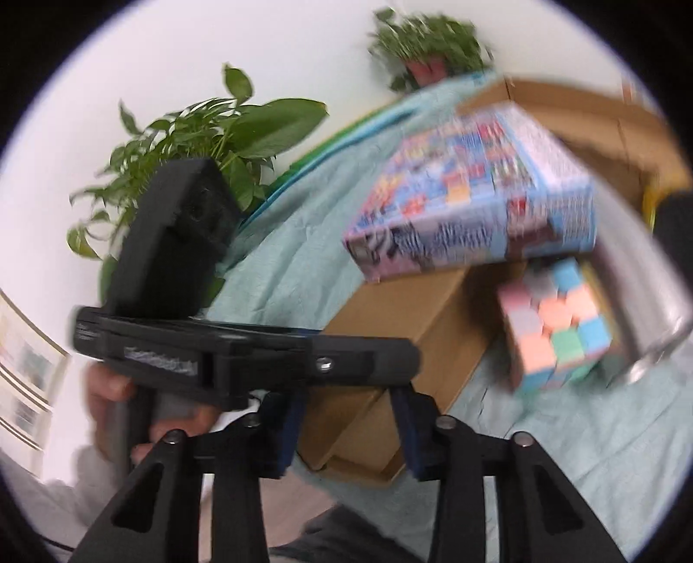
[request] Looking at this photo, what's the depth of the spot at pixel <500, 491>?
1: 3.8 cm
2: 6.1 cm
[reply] 2: 6.1 cm
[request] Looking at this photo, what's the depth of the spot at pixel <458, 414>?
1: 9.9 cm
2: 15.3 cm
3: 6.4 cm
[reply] 2: 15.3 cm
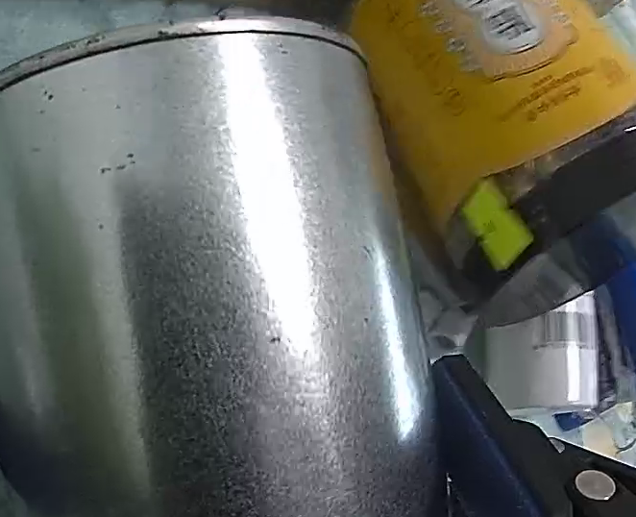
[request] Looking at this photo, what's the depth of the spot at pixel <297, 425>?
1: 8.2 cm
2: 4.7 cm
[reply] 1: 8.2 cm
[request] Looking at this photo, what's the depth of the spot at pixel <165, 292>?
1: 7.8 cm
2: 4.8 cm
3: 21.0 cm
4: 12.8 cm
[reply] 1: 7.8 cm
